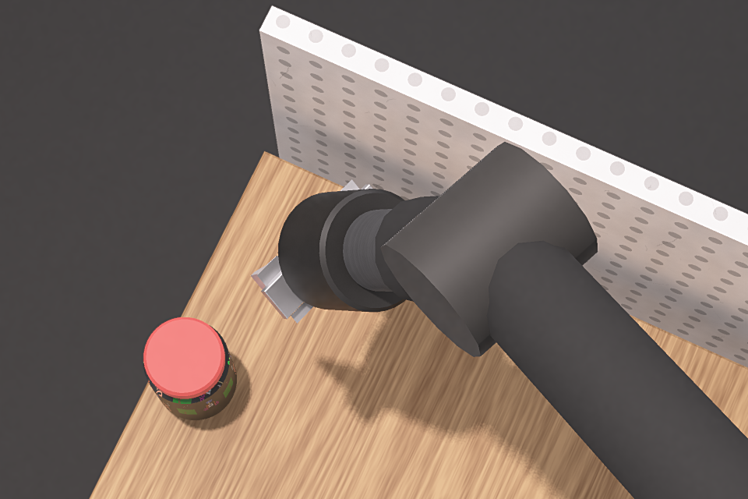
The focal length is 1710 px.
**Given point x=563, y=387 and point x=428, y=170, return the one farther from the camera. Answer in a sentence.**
In this photo, of point x=563, y=387 and point x=428, y=170, the more distant one is point x=428, y=170.

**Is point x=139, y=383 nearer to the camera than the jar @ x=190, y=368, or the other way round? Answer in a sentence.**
Comparing how far the jar @ x=190, y=368 and point x=139, y=383 are from the camera, the nearer is the jar @ x=190, y=368.

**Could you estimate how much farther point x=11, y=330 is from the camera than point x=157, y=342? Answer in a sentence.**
How much farther point x=11, y=330 is than point x=157, y=342 from the camera: 0.77 meters.

